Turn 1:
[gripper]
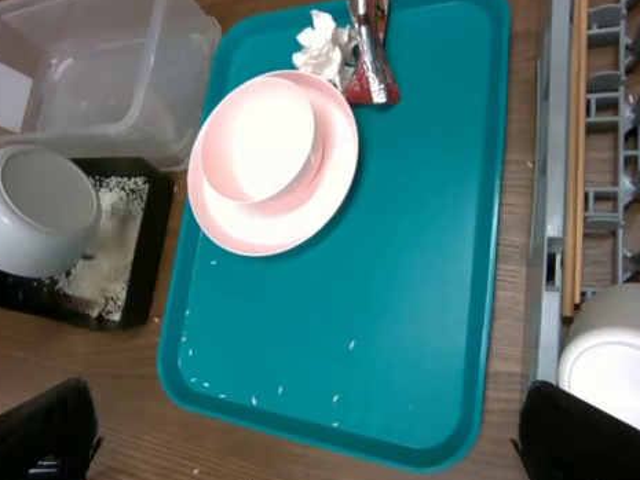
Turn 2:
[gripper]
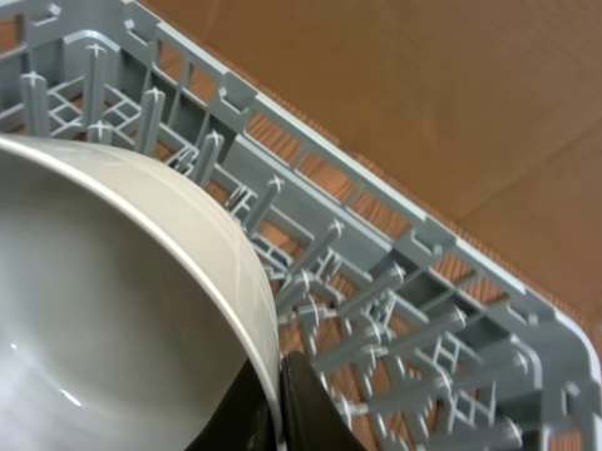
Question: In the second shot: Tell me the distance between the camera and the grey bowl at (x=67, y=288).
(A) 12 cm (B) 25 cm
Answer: A

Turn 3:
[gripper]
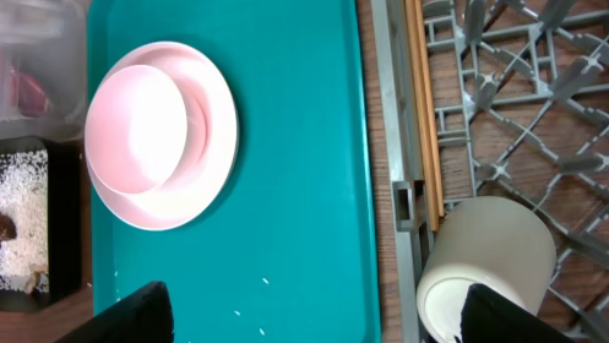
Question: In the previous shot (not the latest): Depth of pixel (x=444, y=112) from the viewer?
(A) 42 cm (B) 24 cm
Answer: A

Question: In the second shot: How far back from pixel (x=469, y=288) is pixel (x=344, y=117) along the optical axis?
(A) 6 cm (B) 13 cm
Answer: B

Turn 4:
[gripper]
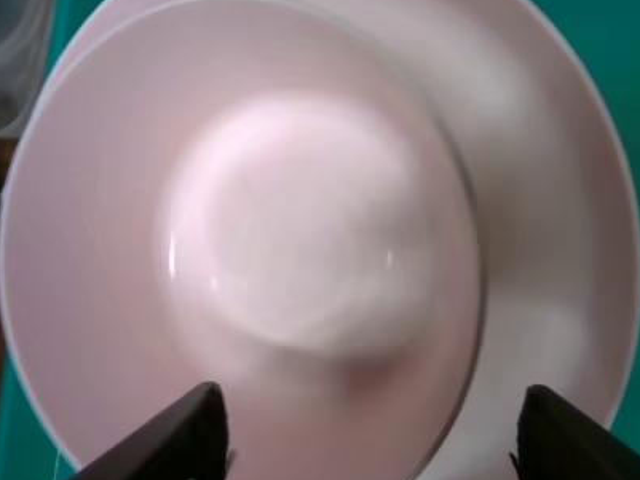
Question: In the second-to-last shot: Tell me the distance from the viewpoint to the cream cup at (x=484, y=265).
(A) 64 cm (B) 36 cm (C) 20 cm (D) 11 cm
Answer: C

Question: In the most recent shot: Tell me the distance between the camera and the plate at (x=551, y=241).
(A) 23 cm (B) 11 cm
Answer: B

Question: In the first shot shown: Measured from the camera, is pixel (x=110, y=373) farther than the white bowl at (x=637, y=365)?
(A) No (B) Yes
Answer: B

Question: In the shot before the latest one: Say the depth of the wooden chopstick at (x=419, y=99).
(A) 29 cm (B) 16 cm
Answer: A

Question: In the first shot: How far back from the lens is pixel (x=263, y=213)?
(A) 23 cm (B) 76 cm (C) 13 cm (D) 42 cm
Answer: D

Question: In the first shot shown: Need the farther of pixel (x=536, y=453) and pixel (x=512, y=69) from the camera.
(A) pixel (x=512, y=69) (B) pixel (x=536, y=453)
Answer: A

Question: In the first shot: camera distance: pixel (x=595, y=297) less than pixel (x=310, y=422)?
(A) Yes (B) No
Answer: A

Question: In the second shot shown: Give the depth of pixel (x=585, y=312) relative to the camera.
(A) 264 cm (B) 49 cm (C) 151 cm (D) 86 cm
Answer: B

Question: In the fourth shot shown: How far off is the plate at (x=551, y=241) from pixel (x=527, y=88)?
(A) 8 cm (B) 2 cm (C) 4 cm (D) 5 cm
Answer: C

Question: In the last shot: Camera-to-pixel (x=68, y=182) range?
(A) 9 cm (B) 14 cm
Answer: B

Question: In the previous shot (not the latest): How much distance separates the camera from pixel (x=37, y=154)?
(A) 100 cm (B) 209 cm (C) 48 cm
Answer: C

